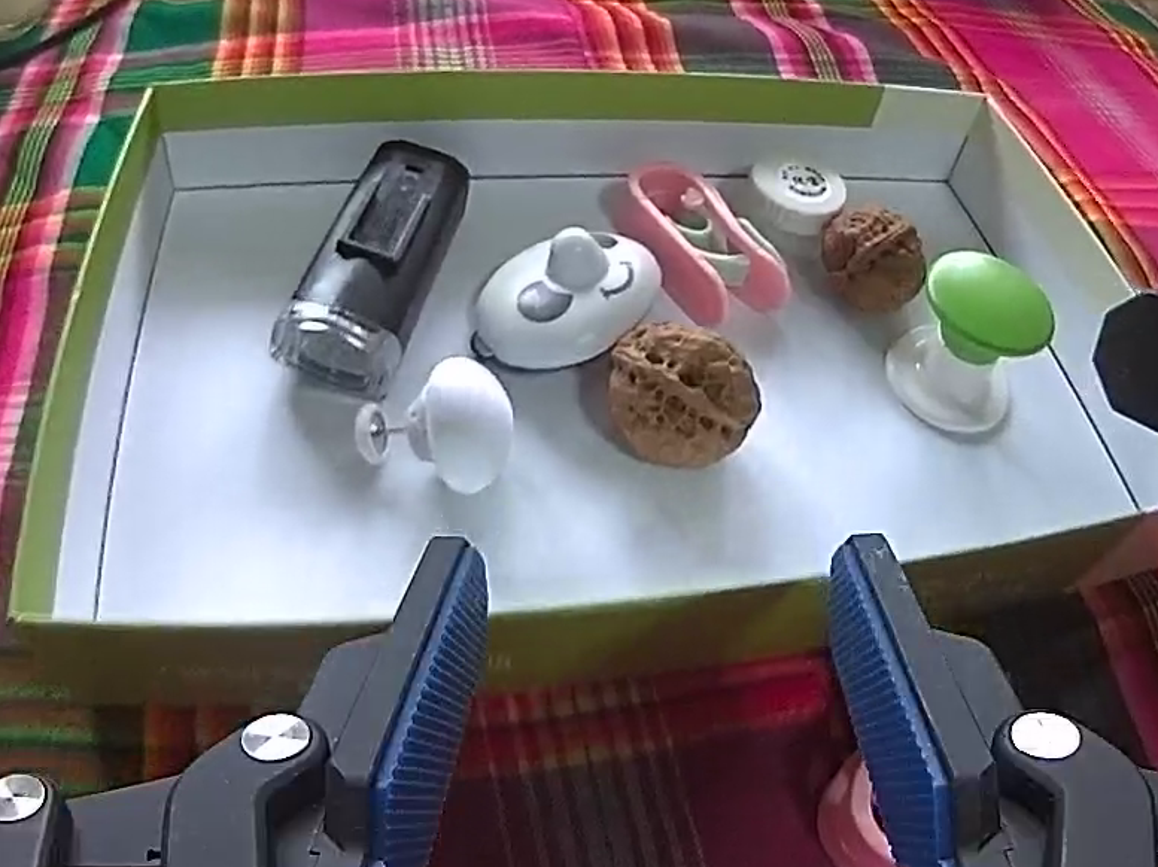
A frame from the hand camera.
the walnut located at (684,405) - width ... 30mm
line length the walnut located at (684,405) to the tray located at (204,534) ... 99mm
distance from camera to the pink clip located at (659,197) ... 236mm
